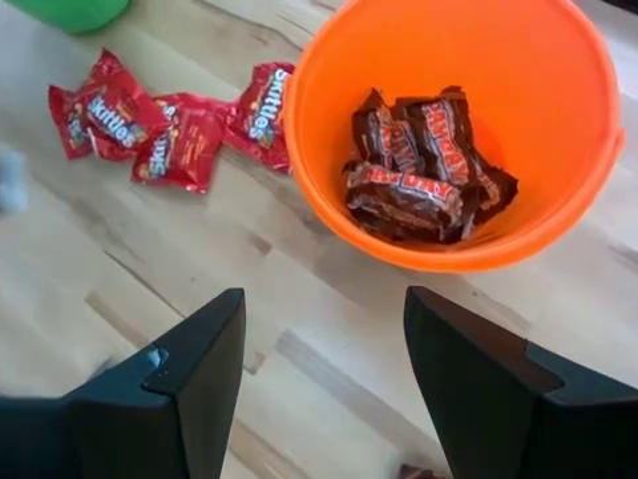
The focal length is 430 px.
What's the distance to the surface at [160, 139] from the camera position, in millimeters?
345 mm.
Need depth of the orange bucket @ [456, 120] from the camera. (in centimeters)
27.5 cm.
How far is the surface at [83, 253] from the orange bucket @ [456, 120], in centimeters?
31.2 cm.
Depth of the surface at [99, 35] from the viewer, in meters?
0.382 m.
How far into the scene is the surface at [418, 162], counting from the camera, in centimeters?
27.4 cm.
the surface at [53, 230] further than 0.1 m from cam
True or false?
True.
